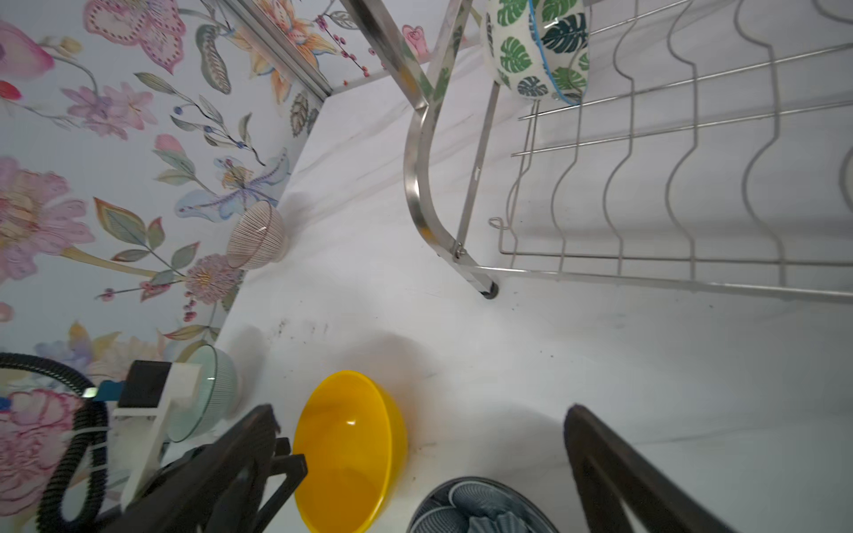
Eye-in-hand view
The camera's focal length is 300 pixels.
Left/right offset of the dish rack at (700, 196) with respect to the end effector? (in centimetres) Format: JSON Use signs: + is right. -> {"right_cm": 21.3}
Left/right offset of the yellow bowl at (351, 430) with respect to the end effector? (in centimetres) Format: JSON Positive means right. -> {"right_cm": -6.1}
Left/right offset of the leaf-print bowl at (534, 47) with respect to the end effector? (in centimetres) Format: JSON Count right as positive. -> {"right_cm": 7.9}
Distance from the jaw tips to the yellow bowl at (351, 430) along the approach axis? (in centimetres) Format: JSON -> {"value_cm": 13.0}
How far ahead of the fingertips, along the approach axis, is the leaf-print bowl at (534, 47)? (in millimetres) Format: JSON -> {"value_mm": 163}
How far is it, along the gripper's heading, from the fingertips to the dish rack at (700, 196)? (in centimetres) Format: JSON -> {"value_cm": 14.9}
